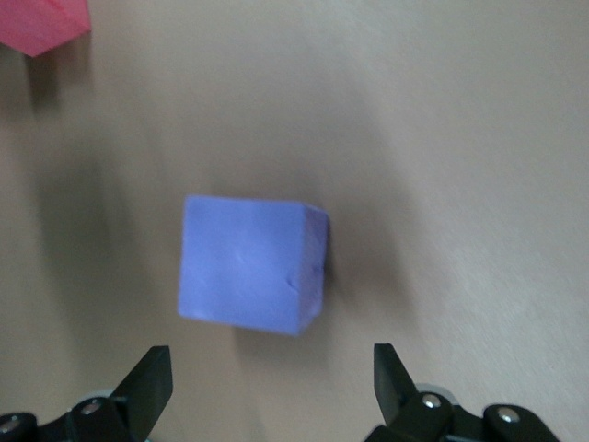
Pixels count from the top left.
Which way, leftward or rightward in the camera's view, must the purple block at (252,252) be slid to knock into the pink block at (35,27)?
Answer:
leftward
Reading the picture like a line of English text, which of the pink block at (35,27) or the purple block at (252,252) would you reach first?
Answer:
the pink block
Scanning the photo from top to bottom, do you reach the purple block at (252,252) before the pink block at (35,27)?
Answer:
no
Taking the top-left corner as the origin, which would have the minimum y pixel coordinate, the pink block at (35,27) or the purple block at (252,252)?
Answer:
the pink block
